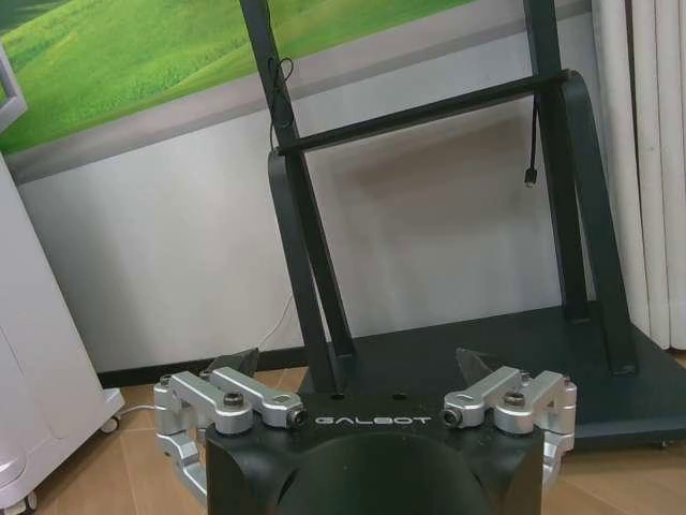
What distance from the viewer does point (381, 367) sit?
923mm

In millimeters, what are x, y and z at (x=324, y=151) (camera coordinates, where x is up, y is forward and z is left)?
(265, 1002, 34)

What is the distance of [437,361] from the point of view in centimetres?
89.1

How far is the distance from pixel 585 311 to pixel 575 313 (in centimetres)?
2.1

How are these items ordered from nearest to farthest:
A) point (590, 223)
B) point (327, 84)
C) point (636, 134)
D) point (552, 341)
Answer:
point (590, 223) → point (636, 134) → point (552, 341) → point (327, 84)

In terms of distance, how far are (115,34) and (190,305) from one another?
0.722 metres

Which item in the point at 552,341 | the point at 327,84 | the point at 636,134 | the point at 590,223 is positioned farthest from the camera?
the point at 327,84

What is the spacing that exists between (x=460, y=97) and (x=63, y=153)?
3.524 feet

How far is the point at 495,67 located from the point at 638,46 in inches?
9.97

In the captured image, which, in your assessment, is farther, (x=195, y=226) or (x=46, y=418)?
(x=195, y=226)

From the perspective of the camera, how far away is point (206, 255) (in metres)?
1.155

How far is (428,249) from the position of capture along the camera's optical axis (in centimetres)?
102.6

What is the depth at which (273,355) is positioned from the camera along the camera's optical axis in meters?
1.198

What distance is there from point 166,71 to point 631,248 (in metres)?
1.105

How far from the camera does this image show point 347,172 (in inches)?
39.70

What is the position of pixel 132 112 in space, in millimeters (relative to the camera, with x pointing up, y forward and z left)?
(388, 1071, 531)

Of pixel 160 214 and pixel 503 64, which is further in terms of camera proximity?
pixel 160 214

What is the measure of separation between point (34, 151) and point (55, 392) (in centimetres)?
68.1

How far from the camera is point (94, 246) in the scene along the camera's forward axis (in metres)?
1.219

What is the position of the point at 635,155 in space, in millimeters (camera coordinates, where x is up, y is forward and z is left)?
(196, 755, -539)

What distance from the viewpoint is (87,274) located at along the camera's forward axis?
125.5cm

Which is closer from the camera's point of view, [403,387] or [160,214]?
[403,387]

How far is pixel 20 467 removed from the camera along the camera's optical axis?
32.72 inches
